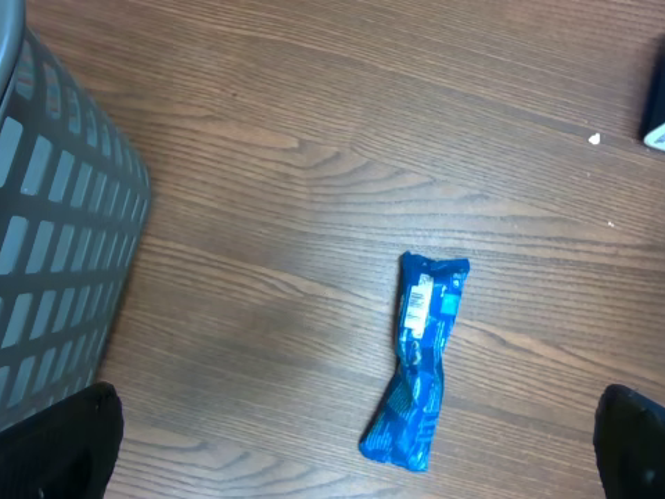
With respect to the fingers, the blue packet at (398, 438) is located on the right.
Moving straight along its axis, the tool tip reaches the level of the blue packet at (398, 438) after 202mm.
